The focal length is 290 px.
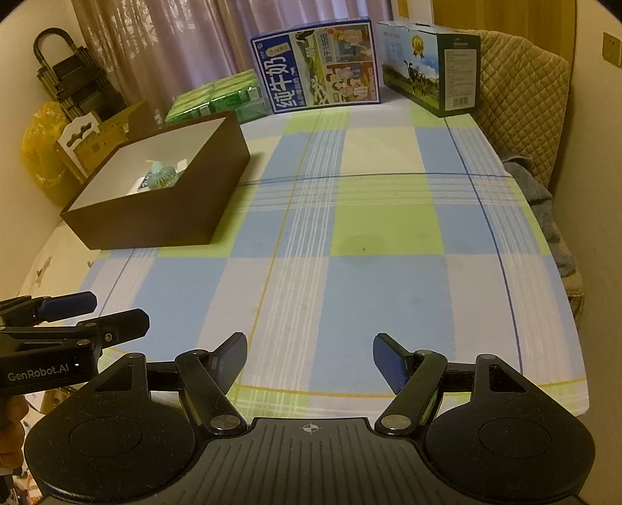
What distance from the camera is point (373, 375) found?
0.27 meters

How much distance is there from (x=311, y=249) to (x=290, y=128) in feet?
1.27

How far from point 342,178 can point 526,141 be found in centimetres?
69.4

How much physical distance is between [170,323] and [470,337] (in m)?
0.37

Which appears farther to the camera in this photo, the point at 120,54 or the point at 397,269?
the point at 120,54

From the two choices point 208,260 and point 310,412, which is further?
point 208,260

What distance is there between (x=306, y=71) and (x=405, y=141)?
1.014ft

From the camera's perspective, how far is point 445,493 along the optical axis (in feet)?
0.12

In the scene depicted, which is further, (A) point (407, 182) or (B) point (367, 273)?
(A) point (407, 182)

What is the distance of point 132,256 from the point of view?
46.7 centimetres

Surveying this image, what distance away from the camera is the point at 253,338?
1.071 feet

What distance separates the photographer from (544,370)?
22.6 centimetres

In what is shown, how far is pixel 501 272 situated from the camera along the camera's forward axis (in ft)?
1.01

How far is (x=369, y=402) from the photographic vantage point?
0.26m

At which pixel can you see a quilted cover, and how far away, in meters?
[521,89], 0.553 meters

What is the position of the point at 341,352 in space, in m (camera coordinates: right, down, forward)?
(0.033, 0.088, 0.296)

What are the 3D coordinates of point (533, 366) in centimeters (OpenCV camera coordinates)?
(24.1, 10.5, 23.2)

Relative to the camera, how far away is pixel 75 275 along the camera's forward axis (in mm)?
927
